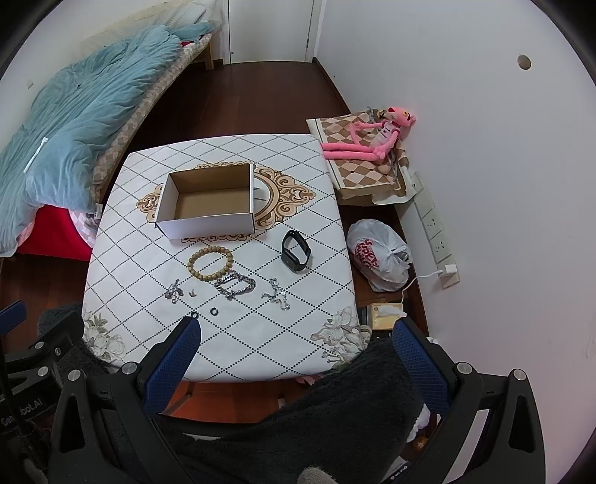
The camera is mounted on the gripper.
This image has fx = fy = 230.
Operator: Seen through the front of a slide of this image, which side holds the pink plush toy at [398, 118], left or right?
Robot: Right
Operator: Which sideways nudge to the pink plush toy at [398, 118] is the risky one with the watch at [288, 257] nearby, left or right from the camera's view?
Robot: Left
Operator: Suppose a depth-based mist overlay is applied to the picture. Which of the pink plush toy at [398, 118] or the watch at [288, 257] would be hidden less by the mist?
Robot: The watch
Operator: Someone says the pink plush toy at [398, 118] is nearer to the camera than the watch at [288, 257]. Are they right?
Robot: No
